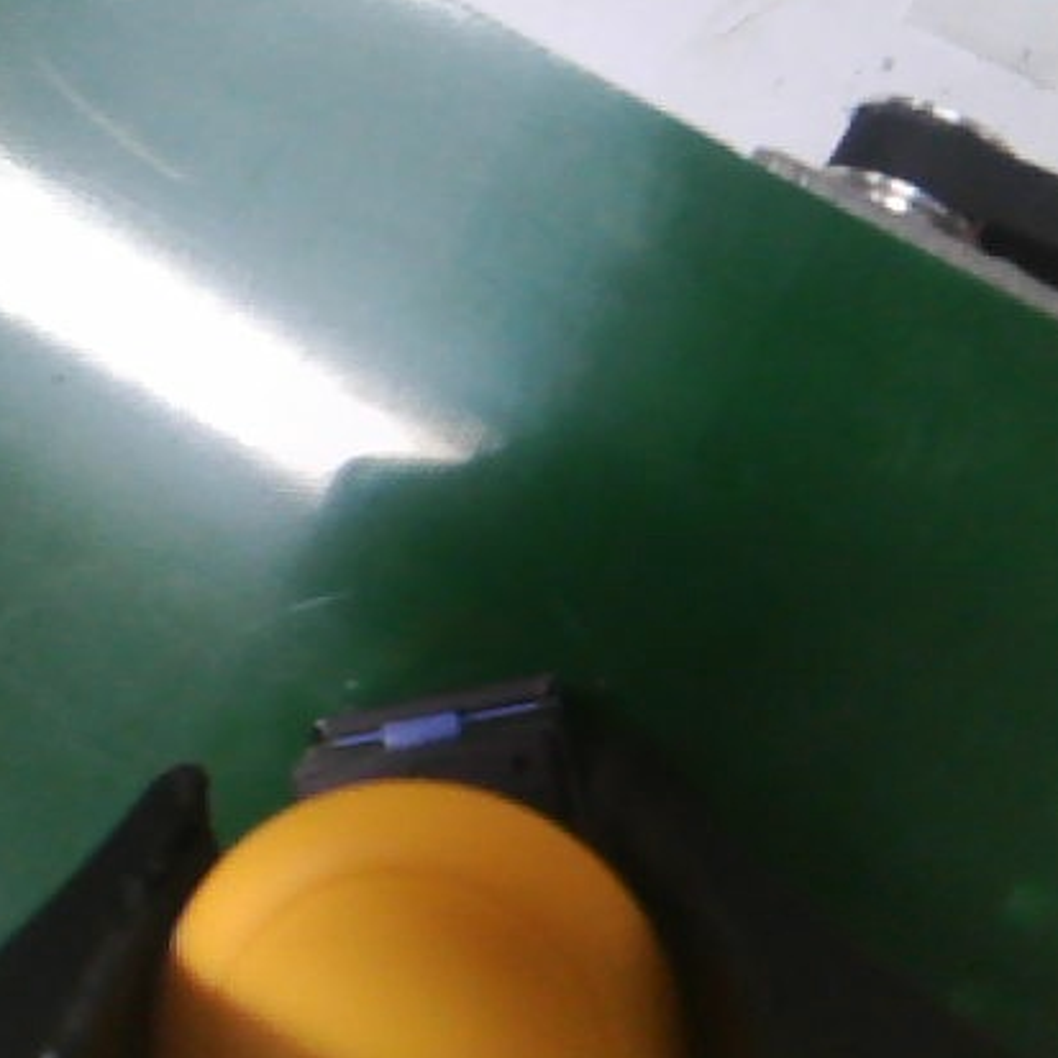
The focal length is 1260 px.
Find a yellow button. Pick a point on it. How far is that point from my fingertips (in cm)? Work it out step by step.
Where the fingertips would meet: at (424, 862), depth: about 11.7 cm
Yellow button: at (421, 982), depth: about 8.0 cm
Forward = object depth - fingertip depth = 8.0 - 11.7 = -3.7 cm
Right of the fingertips: about -0.1 cm
Down from the fingertips: about -0.3 cm
Straight-line distance = sqrt(forward^2 + right^2 + down^2) = sqrt((-3.7)^2 + (-0.1)^2 + (-0.3)^2) = 3.7 cm
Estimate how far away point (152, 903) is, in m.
0.089
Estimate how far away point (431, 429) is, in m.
0.165
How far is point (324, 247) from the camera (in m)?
0.165
